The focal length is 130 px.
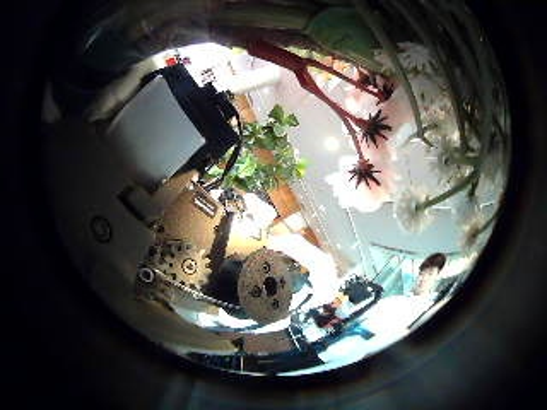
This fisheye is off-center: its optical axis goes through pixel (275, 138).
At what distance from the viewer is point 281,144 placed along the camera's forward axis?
1.79 meters

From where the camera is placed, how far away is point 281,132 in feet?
5.40

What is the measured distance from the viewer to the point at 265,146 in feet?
6.06

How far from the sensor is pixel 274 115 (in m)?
1.80
